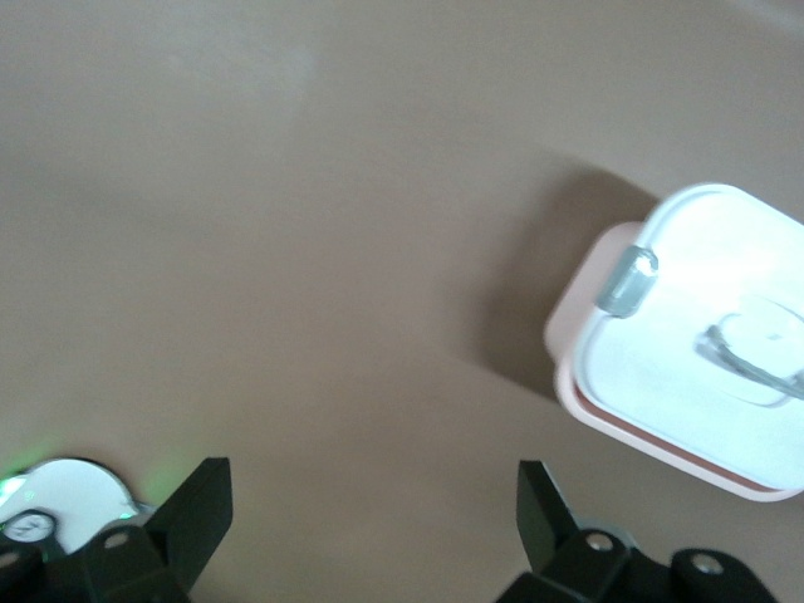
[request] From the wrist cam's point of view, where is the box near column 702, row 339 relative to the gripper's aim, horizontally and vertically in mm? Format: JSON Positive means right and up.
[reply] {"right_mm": 293, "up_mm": 5}
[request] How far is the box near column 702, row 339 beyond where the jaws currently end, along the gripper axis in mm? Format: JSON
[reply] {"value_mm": 299}
